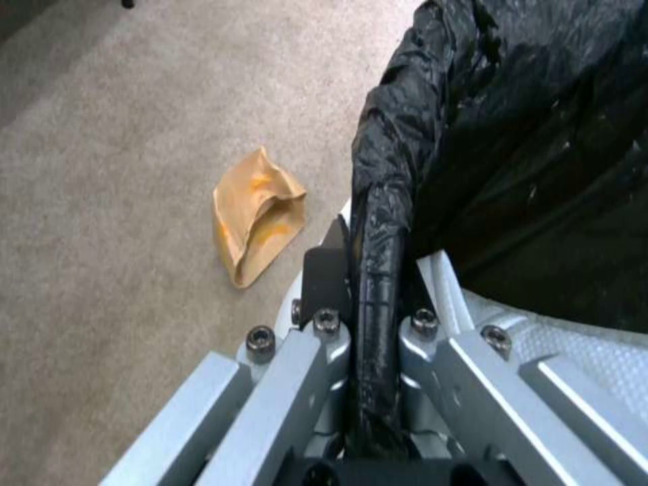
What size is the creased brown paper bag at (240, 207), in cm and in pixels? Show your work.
Physical span ≈ 13.3 cm
Edges: (217, 184), (281, 248)
Apparent span = √((281 - 217)² + (248 - 184)²) = 91 px
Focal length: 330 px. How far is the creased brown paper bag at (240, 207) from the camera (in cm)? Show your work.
Depth = focal length × physical span / apparent span = 330 × 13.3 / 91 = 48.2 cm
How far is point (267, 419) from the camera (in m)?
0.067
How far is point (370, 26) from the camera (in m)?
0.919
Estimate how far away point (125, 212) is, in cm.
52.1
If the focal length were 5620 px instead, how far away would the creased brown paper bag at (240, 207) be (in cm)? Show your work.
Depth = focal length × physical span / apparent span = 5620 × 13.3 / 91 = 821.4 cm
